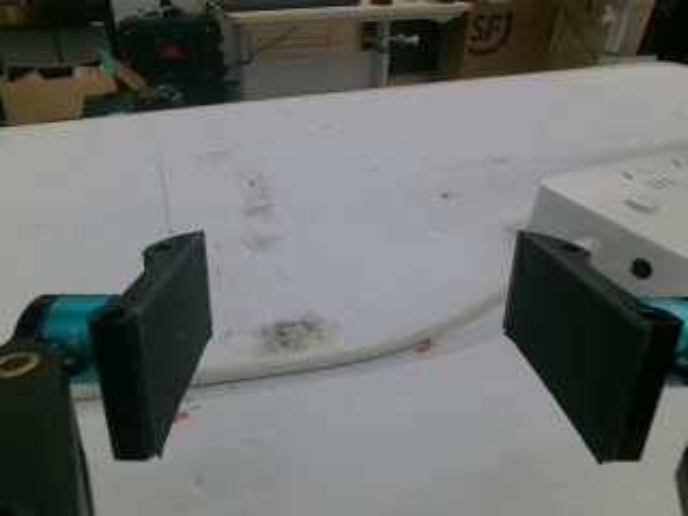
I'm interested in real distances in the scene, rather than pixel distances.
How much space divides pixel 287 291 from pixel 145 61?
2.793 meters

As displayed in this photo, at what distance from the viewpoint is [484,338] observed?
19.8cm

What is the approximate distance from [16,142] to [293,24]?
1.192 meters

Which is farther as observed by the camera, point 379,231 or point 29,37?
point 29,37

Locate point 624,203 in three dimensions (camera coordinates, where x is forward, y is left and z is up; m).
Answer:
(0.235, -0.137, 0.027)

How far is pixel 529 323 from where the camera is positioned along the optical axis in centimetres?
10.7

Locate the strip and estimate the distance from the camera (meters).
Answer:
(656, 216), 0.225 meters

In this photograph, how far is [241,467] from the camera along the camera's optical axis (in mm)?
147

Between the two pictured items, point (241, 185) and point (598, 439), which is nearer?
point (598, 439)

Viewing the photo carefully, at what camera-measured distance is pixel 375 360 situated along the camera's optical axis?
18.6 centimetres

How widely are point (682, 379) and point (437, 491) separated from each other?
0.087m

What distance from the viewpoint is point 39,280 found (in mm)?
223

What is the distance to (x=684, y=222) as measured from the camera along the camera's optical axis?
221 millimetres

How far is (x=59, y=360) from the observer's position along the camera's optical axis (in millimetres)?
65

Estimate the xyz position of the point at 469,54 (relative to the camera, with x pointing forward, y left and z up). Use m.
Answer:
(2.531, -0.669, 1.089)

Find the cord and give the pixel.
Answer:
[379, 349]

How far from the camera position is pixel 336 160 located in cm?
35.1

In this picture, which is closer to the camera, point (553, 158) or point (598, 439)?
point (598, 439)

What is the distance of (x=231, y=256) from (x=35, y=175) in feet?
0.625
